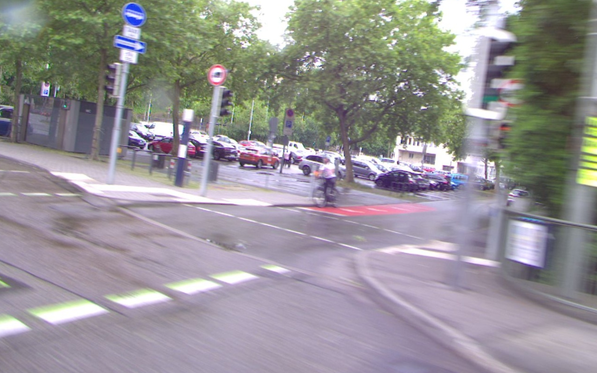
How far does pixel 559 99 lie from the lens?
24.9ft

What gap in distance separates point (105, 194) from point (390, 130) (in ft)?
86.3

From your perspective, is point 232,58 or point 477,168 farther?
point 232,58

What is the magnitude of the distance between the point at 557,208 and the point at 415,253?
9.27 ft

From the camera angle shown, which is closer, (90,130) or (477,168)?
(477,168)

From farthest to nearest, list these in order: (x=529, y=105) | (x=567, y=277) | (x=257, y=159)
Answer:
(x=257, y=159) → (x=529, y=105) → (x=567, y=277)

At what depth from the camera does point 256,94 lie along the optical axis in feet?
105

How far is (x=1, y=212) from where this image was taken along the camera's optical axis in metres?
7.96

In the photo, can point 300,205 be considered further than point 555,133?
Yes

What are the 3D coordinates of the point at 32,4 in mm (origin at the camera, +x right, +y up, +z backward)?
(-10297, 6842, -18803)

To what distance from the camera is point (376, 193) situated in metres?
30.8

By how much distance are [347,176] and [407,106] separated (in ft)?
21.4

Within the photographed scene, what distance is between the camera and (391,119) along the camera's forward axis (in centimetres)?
3490

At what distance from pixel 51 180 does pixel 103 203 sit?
12.6 feet

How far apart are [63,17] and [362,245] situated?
14.3 meters

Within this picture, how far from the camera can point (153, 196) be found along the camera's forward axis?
12.2 metres

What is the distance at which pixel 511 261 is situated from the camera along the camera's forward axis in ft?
19.3

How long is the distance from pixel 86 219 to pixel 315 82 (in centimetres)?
2016

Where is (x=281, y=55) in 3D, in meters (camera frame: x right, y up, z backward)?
(-0.98, 7.63, -27.63)

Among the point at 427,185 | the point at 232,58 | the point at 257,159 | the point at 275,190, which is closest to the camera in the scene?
the point at 275,190

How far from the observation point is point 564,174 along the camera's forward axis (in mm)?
7148

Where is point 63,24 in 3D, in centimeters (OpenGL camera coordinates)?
(-919, 615, -1891)

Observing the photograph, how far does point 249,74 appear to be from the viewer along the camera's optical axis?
31005 millimetres
